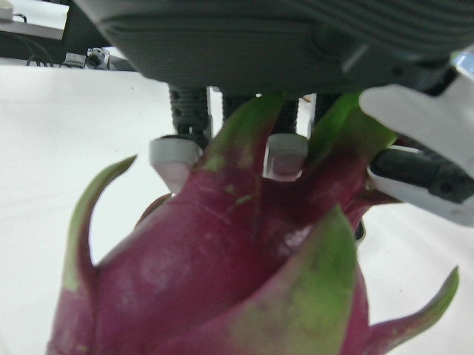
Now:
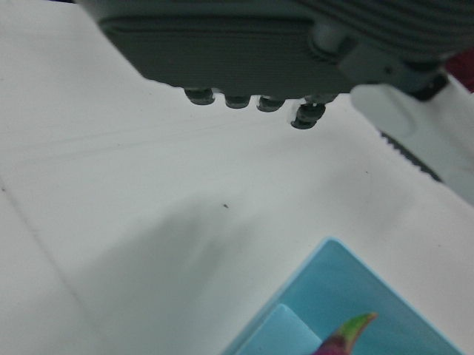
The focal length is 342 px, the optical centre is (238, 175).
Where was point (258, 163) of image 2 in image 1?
hidden
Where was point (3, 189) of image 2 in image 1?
out of view
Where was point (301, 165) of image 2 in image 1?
hidden
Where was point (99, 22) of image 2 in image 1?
on the gripper
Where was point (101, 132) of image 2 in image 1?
[59, 190]
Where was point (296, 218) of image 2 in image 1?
hidden
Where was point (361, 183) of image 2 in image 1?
hidden
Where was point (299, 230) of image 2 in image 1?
hidden
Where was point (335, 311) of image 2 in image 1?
out of view
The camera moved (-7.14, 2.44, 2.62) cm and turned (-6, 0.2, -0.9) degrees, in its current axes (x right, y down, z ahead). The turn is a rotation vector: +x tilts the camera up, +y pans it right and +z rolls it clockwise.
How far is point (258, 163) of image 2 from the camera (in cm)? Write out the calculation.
Same point in image 1: hidden, so can't triangulate
Estimated depth ≈ 55.4 cm
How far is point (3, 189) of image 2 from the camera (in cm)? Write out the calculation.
Same point in image 1: out of view, so can't triangulate
Estimated depth ≈ 32.7 cm
